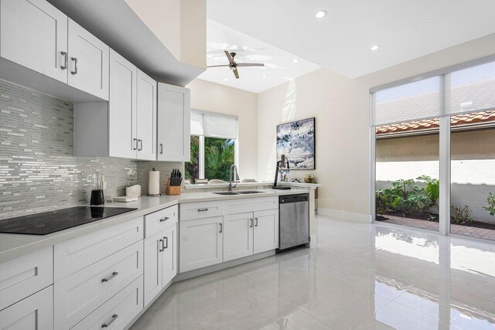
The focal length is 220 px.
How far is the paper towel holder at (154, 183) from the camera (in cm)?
266.4
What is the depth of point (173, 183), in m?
2.777
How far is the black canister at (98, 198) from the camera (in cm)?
197.1
